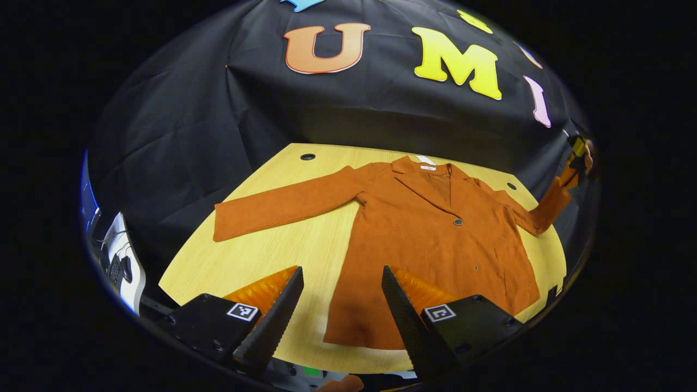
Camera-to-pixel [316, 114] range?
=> ~57.3 cm
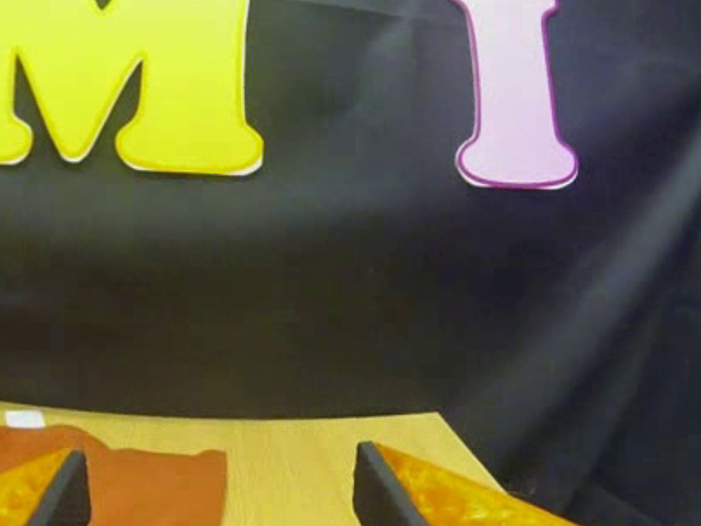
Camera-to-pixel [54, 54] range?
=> ~46.8 cm
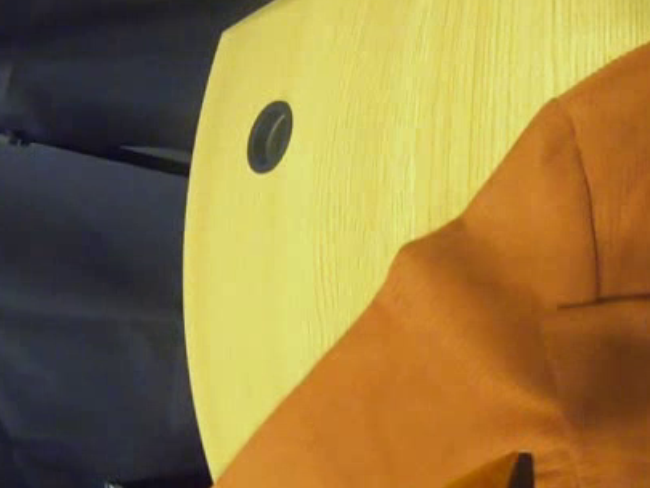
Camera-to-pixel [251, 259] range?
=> ~36.7 cm
